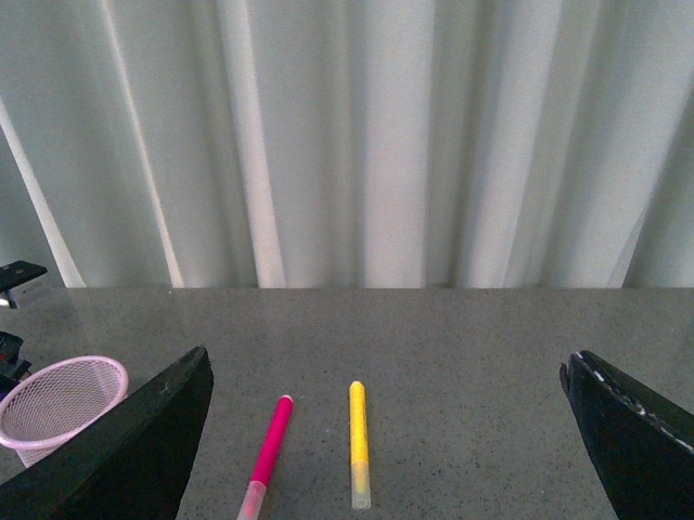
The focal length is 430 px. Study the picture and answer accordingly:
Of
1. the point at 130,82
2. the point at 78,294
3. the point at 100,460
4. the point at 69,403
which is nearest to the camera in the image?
the point at 100,460

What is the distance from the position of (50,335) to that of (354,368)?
40.2 centimetres

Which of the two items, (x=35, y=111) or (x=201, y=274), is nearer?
(x=35, y=111)

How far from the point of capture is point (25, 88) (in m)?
0.51

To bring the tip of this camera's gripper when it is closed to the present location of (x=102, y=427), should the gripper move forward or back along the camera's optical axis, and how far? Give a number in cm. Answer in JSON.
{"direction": "back", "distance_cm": 2.9}

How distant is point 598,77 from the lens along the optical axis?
52.7 cm

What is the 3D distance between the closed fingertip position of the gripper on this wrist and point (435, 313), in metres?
0.50

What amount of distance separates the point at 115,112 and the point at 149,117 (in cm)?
8.9

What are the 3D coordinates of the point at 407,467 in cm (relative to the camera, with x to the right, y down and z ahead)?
(5.3, 18.1, 38.3)

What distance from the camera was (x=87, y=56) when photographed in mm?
539

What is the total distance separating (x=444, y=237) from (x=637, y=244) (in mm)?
283

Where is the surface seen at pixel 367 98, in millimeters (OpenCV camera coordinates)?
(24, -208, 534)

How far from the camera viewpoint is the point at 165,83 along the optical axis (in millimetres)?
517

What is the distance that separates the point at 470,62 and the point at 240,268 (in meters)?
0.44

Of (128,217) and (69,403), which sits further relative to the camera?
(128,217)

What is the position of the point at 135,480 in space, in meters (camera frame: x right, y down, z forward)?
(-0.035, 0.036, 0.071)

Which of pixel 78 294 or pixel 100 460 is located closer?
pixel 100 460

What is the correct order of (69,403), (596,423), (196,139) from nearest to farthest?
(596,423), (69,403), (196,139)

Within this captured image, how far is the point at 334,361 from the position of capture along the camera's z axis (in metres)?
0.51

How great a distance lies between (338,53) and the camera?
1.716 ft

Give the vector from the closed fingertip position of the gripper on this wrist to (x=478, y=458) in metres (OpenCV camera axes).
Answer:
(0.112, 0.154, 0.290)

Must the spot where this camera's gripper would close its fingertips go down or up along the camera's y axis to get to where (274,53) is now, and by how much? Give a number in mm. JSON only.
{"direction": "up", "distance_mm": 264}

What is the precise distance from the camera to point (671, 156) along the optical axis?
0.56m

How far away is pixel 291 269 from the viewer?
643 millimetres

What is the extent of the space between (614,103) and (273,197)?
0.44 meters

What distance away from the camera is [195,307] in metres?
0.61

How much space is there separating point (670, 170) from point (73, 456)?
0.71 m
